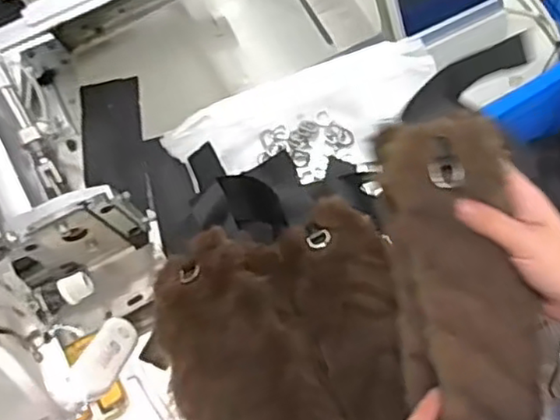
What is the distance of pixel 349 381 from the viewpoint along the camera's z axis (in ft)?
1.562

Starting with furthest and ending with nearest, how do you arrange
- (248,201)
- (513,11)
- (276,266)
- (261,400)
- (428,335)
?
(513,11)
(248,201)
(276,266)
(261,400)
(428,335)

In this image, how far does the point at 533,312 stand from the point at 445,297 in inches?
2.85

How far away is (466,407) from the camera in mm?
359

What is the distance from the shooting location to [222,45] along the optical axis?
2.364 ft

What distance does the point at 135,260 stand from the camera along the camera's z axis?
61.5cm

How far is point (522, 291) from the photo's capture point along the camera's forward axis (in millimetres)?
386

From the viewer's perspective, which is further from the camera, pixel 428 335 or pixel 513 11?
pixel 513 11

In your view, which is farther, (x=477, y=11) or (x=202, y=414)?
(x=477, y=11)

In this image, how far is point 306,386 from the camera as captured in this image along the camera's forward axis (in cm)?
46.1

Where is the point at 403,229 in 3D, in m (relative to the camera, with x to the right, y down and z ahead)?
(0.077, 0.012, 0.380)

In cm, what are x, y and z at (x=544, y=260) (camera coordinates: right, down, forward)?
(16.8, 3.2, 37.2)

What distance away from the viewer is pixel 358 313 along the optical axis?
1.603 feet

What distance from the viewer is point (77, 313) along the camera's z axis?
0.591 m

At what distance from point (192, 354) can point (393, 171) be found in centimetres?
21.8

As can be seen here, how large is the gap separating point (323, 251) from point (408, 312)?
0.496ft

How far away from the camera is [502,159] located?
39.6cm

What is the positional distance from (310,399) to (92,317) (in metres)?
0.231

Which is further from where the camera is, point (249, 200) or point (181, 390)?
point (249, 200)

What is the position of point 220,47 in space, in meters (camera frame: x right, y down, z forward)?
(-0.057, -0.172, 0.719)

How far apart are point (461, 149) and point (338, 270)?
0.160 meters

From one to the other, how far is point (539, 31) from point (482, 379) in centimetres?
56.3

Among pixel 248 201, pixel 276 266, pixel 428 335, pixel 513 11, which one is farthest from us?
pixel 513 11
